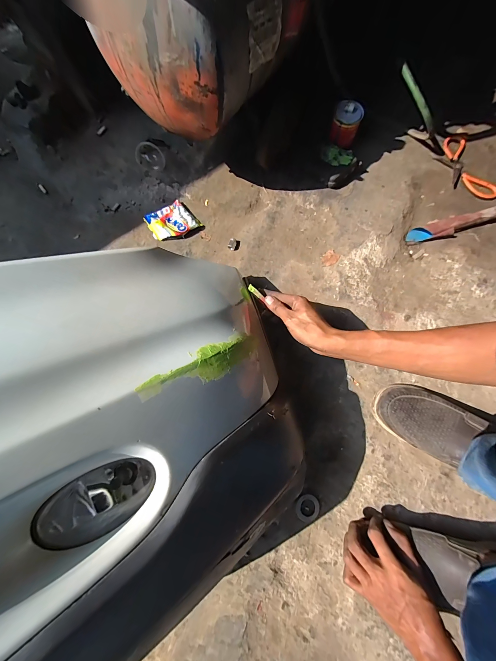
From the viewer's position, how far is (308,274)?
2.049ft

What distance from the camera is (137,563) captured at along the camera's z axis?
0.207 metres

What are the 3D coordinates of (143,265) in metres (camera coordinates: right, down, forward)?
(-0.160, -0.099, 0.393)

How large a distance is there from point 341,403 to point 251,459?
264 millimetres

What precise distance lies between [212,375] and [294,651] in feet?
1.598

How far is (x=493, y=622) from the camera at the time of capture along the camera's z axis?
0.280 m

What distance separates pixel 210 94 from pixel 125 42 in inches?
5.60

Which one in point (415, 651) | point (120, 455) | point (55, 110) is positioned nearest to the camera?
point (120, 455)

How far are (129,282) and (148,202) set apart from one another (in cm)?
45.4

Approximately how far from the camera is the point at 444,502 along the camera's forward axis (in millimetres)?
466

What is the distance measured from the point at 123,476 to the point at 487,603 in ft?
1.489

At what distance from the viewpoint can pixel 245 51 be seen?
406 millimetres

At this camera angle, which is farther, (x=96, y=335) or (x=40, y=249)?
(x=40, y=249)

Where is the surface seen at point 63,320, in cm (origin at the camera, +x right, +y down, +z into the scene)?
(-19.5, -1.1, 27.2)

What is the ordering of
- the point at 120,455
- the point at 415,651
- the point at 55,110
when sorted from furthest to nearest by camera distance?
the point at 55,110 > the point at 415,651 > the point at 120,455

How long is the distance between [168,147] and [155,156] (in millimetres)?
58

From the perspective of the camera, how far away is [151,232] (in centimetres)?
66.0

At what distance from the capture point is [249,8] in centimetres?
37.9

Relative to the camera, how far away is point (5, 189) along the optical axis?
0.710 meters

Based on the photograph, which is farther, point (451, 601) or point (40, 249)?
point (40, 249)

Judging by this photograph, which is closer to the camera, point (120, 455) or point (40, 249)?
point (120, 455)

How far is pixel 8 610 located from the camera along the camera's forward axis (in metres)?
0.176

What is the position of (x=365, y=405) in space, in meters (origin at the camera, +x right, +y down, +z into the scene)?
(0.233, 0.150, 0.513)
